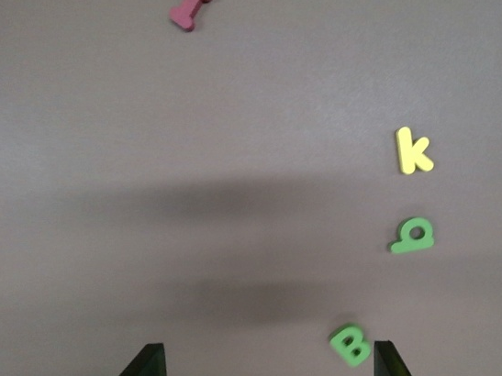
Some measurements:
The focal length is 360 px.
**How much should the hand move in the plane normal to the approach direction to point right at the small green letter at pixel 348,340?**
right: 5.6 centimetres, down: 5.2 centimetres

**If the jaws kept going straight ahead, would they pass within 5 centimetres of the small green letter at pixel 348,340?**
nope

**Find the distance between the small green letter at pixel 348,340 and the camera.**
28.4 centimetres

